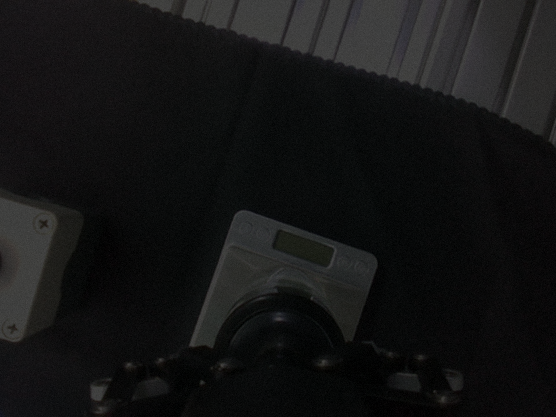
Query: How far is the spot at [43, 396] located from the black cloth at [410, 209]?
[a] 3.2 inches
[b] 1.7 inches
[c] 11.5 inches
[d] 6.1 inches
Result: c
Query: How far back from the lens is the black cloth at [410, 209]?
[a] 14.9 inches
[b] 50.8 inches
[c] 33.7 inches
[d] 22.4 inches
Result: a
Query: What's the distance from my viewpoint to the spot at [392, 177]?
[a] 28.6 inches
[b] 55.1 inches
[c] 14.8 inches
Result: c
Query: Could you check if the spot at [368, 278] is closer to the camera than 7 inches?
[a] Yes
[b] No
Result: b
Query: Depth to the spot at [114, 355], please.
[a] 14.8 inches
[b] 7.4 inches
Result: a
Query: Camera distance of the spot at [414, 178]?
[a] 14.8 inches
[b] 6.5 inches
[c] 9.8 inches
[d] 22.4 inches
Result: a
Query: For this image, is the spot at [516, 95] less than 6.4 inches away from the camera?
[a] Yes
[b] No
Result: b
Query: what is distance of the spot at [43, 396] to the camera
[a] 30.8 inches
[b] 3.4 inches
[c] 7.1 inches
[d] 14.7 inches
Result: d
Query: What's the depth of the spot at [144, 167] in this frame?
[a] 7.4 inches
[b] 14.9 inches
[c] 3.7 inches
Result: b
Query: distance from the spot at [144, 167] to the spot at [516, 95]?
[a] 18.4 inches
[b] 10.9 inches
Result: b
